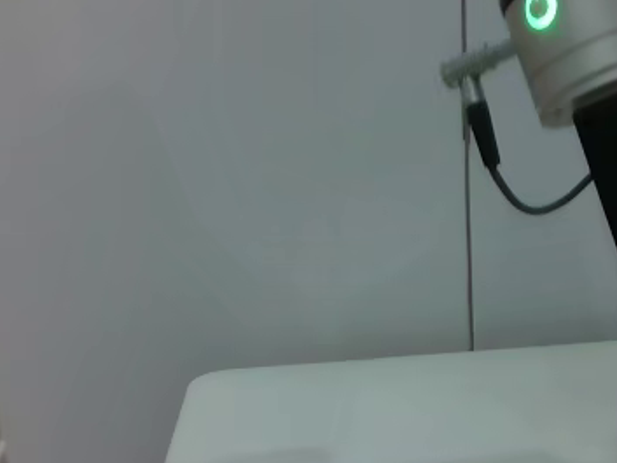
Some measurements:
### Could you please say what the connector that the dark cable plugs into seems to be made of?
It seems to be made of silvery metal.

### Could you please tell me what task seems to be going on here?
No clear task is visible, as nothing is being held or handled in view.

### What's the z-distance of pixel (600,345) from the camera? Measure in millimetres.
About 837 millimetres

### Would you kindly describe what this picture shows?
A pale, rounded-corner surface sits in front of a plain greyish-white wall, with part of a robot-like device with a glowing green ring and a dark cable at the upper right.

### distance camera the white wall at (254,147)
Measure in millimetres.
About 823 millimetres

